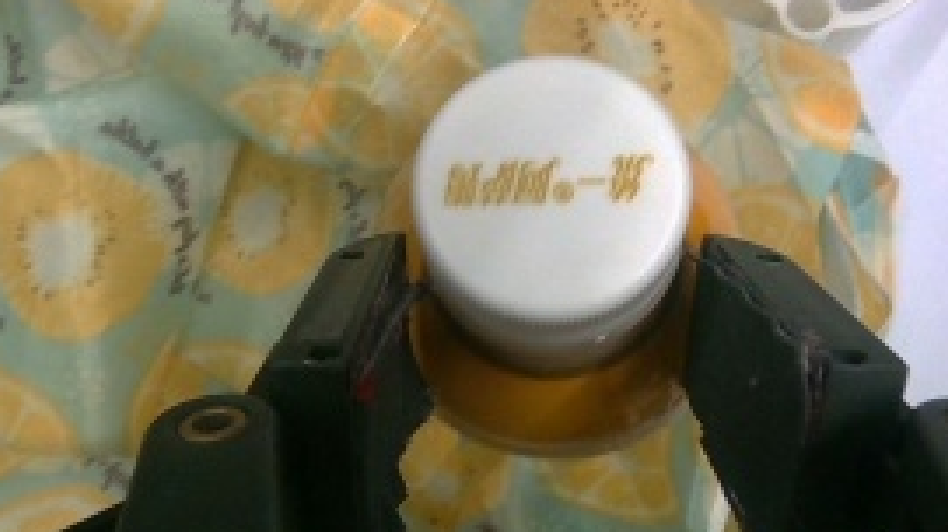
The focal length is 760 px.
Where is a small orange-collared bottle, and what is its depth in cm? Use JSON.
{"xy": [557, 197], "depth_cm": 9.1}
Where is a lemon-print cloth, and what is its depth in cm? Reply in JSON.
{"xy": [152, 47], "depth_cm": 18.1}
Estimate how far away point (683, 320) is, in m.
0.105
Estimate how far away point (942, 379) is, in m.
0.233
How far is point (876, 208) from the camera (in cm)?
21.2
